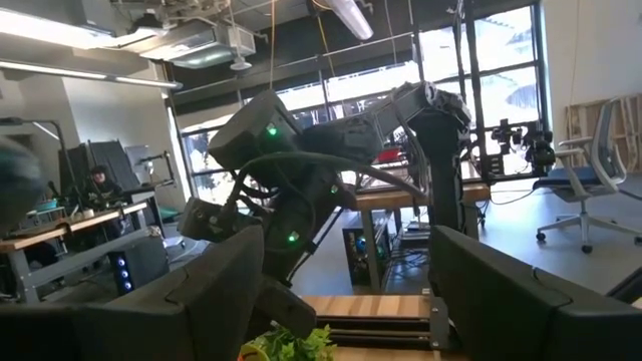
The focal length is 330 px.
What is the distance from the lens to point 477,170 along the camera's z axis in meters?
1.938

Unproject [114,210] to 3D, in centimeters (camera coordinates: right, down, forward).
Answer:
(-218.9, 27.9, 338.7)

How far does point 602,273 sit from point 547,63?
8.955 ft

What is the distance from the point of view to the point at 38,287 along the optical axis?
2.752 m

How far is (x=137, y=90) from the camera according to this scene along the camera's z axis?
4.818 meters

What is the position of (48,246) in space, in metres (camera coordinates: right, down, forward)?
(-2.377, 0.543, 2.781)

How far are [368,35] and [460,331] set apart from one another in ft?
15.560

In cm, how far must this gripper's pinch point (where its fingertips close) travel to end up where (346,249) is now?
262.6

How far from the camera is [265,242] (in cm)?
27.4

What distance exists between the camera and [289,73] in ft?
15.809

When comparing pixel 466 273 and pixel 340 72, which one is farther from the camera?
pixel 340 72

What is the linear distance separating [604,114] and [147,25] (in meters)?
4.372

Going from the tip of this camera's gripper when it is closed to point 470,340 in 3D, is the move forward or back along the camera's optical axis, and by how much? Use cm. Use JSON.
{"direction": "back", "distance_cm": 2.6}

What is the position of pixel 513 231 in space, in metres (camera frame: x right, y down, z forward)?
(1.886, 0.472, 3.199)

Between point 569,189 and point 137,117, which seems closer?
point 569,189

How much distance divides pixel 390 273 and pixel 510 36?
11.094ft

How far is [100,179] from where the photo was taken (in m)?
3.528

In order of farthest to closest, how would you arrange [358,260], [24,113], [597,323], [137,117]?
[137,117] > [24,113] > [358,260] > [597,323]

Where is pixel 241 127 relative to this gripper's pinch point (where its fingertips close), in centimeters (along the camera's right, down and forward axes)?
(-7.7, -6.4, 15.5)

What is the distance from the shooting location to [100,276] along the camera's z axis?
3.361 meters

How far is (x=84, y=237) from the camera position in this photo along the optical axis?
10.226ft

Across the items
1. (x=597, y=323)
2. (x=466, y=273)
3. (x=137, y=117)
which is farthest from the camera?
(x=137, y=117)

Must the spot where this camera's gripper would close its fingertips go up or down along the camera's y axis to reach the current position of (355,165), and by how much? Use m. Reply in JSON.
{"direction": "up", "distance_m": 0.036}

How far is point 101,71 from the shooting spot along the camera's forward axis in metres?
4.086

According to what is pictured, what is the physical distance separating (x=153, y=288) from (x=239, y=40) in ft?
16.539

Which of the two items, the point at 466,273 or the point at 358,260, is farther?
the point at 358,260

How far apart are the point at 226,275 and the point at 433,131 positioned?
494 mm
